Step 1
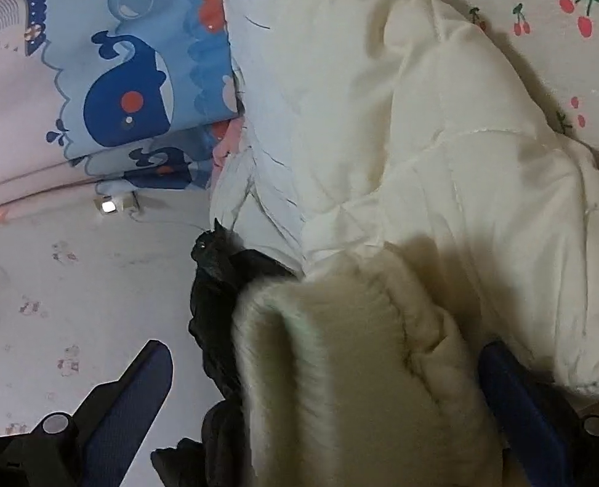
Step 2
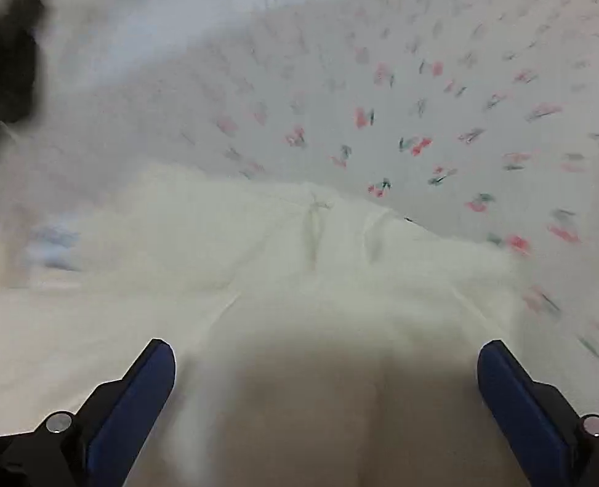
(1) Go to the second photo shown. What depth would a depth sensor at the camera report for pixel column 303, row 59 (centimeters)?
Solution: 28.9cm
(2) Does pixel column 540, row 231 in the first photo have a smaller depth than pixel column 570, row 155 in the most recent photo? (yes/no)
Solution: yes
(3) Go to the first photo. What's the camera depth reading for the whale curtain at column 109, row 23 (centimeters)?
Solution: 63.9cm
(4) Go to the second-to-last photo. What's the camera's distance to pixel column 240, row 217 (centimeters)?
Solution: 85.1cm
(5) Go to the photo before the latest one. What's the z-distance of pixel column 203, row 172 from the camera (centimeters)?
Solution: 105.9cm
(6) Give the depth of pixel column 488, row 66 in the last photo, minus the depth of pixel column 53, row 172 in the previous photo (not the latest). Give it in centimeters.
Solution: -64.5cm
